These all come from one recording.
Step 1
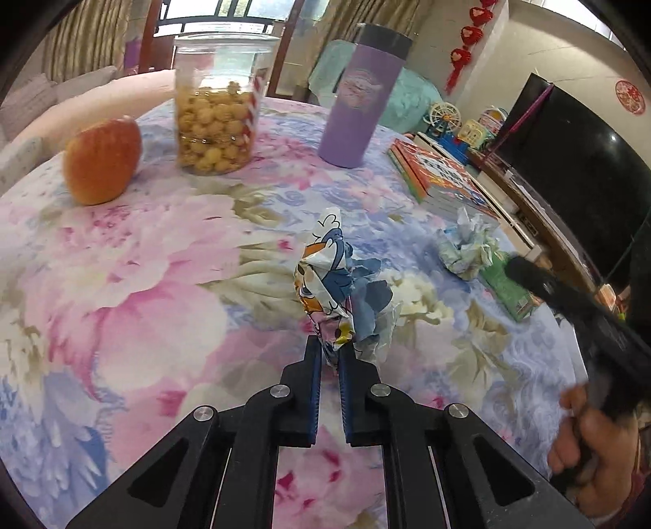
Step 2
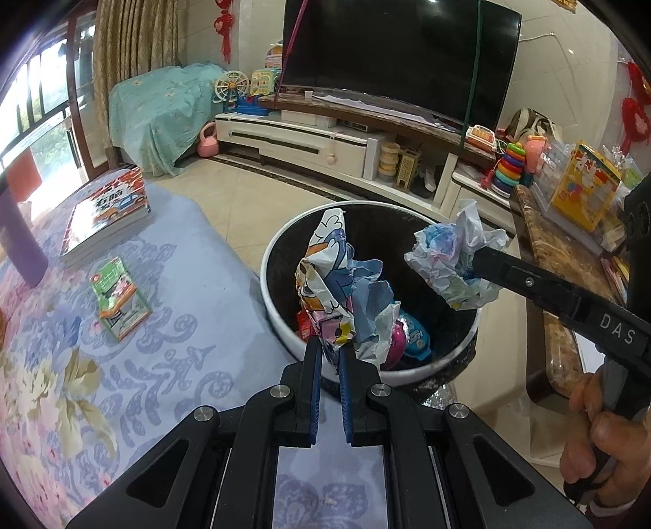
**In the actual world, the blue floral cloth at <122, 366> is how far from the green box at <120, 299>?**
About 0.058m.

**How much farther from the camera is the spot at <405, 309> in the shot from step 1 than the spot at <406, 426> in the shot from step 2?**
0.126m.

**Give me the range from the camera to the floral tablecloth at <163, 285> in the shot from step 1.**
About 0.141m.

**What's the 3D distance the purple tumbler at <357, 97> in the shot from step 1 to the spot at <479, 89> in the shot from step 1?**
About 1.989m.

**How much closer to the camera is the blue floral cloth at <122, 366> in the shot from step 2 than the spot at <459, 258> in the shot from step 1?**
0.067m.

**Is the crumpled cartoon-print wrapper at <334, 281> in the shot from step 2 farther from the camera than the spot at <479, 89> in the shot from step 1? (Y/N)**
N.

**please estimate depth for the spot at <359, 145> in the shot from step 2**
About 1.093m.

